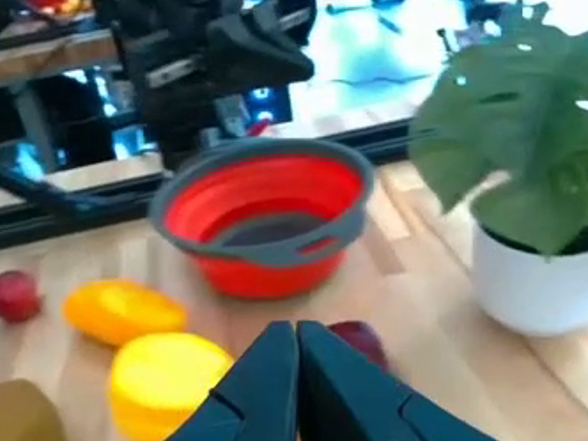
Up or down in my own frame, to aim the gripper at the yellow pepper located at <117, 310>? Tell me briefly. Go down.
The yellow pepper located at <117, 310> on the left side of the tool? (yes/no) yes
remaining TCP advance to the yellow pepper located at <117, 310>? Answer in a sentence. Moving straight along its axis, the tool tip reaches the level of the yellow pepper located at <117, 310> after 32.4 centimeters.
